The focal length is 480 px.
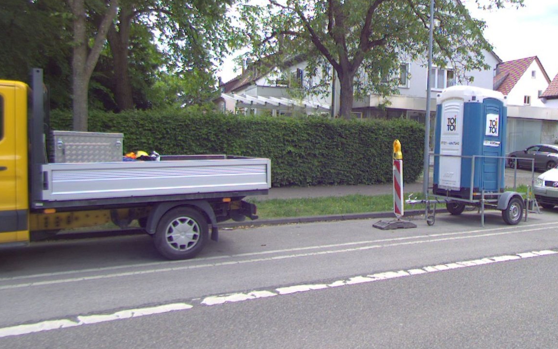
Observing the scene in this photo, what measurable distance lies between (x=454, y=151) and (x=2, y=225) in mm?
7661

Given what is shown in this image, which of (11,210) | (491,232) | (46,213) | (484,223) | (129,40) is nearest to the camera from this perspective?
(11,210)

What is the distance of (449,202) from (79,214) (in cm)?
776

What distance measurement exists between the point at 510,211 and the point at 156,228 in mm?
7102

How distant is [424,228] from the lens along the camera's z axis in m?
8.63

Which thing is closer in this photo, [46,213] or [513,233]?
[46,213]

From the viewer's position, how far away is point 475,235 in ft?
25.7

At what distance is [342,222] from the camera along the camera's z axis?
30.0 feet

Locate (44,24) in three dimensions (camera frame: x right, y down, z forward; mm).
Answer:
(-6077, -3791, 13242)

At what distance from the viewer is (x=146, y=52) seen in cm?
2053

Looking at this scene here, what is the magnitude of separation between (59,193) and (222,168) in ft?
6.30

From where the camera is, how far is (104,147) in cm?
623

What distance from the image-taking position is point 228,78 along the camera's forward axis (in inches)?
2427

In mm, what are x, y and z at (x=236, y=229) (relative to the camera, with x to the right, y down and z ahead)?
(-718, 908, 8527)

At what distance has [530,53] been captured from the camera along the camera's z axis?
53.6 metres

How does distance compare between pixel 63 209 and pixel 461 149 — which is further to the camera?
pixel 461 149

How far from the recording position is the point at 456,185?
9.51 meters

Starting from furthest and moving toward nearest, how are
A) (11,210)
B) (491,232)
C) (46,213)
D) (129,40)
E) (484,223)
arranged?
(129,40), (484,223), (491,232), (46,213), (11,210)

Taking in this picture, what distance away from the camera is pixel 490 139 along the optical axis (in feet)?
30.9

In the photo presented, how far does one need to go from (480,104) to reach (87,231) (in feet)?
24.7

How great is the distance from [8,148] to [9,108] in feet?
1.41

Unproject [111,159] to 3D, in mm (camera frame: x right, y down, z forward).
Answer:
(-2060, -190, 6272)
